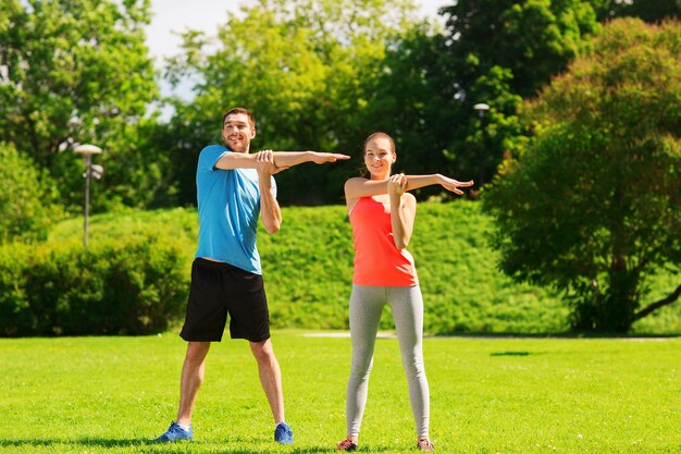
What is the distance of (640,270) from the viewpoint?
23.9 metres

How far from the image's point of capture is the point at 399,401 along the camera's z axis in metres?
9.66

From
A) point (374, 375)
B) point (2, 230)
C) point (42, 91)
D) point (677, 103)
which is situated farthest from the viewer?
point (42, 91)

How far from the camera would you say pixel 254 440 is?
719 cm

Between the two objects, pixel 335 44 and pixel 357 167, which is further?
pixel 335 44

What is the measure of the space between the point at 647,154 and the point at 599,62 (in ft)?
7.70

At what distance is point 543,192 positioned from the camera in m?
22.7

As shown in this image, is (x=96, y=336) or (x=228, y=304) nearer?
(x=228, y=304)

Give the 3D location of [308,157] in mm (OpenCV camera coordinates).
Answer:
(-199, -432, 6316)

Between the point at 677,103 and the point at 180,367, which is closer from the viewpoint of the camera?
the point at 180,367

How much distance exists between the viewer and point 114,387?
430 inches

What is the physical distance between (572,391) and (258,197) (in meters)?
4.90

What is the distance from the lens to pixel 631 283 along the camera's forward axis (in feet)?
78.3

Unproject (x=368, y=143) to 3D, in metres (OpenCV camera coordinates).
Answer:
(0.18, -0.55, 6.73)

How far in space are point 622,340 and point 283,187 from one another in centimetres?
2491

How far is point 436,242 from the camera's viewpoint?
3091 cm

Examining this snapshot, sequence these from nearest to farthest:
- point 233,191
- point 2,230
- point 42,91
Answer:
point 233,191 < point 2,230 < point 42,91

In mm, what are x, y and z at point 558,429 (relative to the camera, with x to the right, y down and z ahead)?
(1664, 1544, 7758)

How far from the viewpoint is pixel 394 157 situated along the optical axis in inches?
266

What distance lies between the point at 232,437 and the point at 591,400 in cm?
395

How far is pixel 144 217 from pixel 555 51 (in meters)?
16.7

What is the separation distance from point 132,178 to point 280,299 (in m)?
20.6

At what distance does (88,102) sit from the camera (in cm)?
4484
